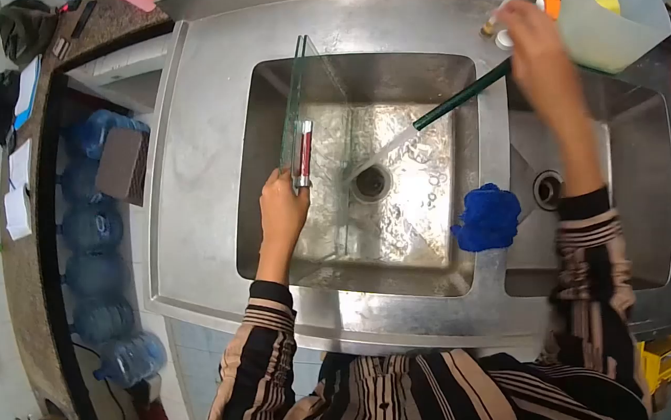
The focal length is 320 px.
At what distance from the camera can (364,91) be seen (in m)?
0.814

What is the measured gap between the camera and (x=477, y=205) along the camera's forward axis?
1.652ft

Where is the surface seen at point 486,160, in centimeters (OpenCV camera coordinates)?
(26.0, -8.5, 50.9)

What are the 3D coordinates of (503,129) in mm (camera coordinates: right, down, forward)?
(299, -143, 506)

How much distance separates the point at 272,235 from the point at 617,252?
42.8 centimetres

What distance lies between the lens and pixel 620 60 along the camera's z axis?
14.25 inches

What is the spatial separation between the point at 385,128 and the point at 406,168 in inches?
4.89

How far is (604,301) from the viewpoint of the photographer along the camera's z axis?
24.4 centimetres

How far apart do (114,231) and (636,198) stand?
2.272m

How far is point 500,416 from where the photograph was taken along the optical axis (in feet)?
0.683

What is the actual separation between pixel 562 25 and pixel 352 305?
62.6 cm

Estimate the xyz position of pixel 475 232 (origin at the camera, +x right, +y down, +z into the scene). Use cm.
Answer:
(23.8, 3.9, 51.2)

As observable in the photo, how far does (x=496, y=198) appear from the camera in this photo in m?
0.488

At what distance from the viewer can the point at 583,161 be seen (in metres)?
0.255

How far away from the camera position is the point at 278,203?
17.01 inches

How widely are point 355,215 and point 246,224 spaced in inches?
13.26

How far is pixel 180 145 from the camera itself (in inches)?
25.77
